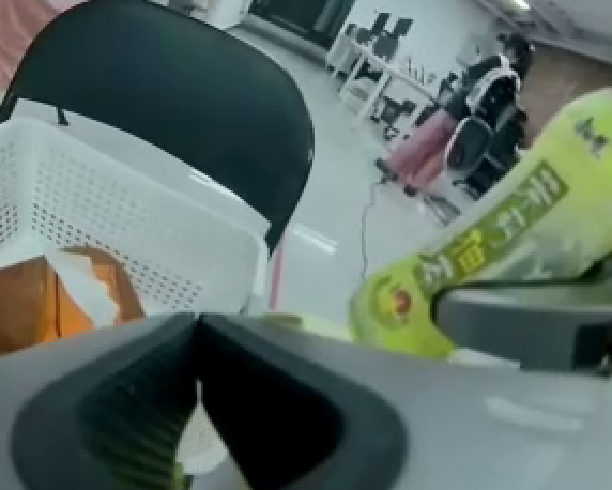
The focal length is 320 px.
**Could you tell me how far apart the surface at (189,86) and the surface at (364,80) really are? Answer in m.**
~4.05m

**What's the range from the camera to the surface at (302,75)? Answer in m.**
~4.03m

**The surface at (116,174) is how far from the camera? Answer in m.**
~0.32m

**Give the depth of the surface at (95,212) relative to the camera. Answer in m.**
~0.36m

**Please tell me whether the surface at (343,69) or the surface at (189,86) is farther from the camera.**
the surface at (343,69)

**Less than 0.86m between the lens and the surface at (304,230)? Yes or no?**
no

